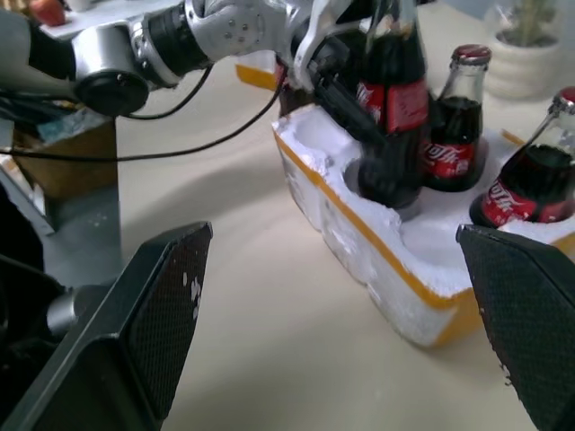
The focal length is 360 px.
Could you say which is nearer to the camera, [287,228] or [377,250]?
[377,250]

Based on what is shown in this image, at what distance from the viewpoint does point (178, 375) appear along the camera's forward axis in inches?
2.88

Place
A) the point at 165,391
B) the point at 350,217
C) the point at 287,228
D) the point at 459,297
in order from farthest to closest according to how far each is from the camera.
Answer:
1. the point at 287,228
2. the point at 350,217
3. the point at 459,297
4. the point at 165,391

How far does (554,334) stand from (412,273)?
6.87 inches

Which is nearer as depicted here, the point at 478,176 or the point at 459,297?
the point at 459,297

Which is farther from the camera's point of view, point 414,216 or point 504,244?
point 414,216

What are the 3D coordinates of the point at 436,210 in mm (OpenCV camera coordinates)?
(141, -4, 323)

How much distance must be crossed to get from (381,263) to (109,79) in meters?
0.279

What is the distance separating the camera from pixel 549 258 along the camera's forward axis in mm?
71

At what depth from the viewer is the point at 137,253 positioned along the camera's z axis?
73mm

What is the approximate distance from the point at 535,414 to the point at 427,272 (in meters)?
0.171

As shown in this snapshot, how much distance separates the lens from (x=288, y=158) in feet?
1.188

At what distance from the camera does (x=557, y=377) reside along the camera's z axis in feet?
0.209

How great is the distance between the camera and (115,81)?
1.018 ft

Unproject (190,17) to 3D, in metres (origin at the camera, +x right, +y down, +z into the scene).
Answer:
(-0.076, -0.165, 0.293)

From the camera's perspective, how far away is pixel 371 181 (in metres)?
0.305

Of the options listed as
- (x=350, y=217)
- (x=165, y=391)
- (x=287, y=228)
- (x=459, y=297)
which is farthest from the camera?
(x=287, y=228)

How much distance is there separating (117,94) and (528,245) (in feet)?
1.112

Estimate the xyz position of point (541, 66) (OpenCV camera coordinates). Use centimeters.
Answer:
(40.0, -22.9, 54.0)

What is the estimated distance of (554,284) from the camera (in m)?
0.064

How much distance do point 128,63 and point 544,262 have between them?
0.341 meters

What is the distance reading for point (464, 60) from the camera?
0.887ft

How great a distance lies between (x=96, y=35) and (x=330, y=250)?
0.304 metres
